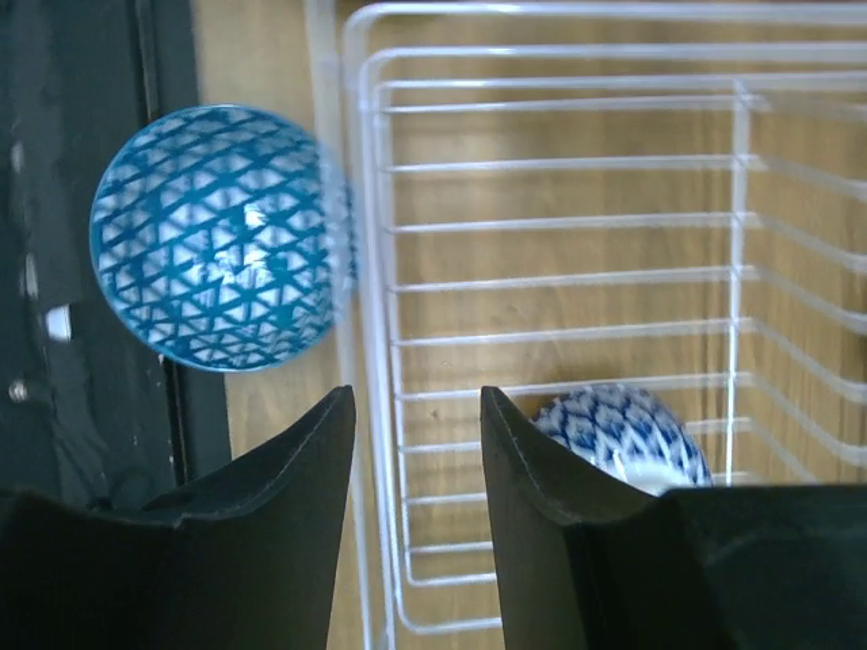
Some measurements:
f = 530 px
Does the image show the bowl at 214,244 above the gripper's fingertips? Yes
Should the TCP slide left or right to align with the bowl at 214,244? Left
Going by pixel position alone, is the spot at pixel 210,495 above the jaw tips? No
